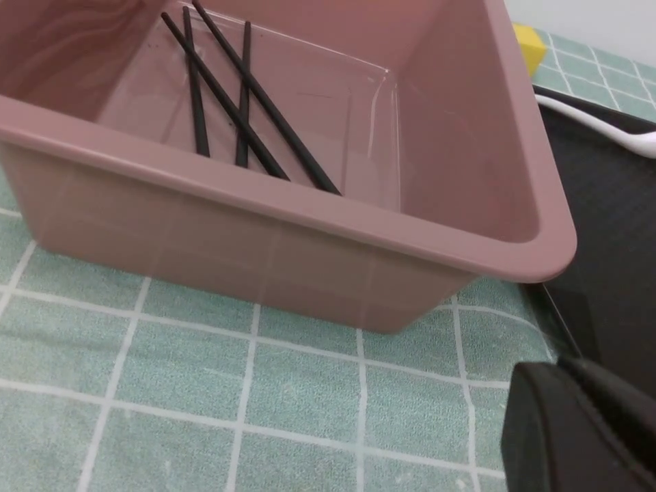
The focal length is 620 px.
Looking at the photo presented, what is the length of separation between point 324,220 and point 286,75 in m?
0.24

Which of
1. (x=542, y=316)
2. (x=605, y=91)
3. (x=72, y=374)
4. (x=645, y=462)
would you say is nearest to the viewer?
(x=645, y=462)

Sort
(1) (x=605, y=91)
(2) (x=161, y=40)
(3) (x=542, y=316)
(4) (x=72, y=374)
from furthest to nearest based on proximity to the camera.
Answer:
(1) (x=605, y=91) → (2) (x=161, y=40) → (3) (x=542, y=316) → (4) (x=72, y=374)

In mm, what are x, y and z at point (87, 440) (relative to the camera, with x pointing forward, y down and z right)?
(205, 65, -81)

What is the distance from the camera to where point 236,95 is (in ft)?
1.20

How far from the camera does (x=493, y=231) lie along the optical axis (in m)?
0.25

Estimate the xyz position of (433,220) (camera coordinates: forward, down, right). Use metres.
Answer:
(0.304, -0.013, 0.052)

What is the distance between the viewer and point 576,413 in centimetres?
9.7

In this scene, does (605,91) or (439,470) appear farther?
(605,91)

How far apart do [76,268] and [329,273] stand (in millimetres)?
104

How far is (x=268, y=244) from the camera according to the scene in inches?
8.53

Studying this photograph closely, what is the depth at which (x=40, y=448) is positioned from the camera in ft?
0.65

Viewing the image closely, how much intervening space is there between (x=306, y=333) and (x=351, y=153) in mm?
138

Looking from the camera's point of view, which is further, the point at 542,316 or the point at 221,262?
the point at 542,316

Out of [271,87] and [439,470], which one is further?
[271,87]

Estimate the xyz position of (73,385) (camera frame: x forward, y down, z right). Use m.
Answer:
(0.216, 0.049, -0.090)

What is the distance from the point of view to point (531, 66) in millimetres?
486

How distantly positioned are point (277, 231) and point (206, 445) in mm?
81

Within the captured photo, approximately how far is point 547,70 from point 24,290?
466 mm

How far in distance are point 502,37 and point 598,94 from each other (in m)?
0.27

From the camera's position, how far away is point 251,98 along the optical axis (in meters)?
0.37

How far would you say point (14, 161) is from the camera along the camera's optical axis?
7.72 inches

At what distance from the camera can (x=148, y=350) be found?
0.23 meters
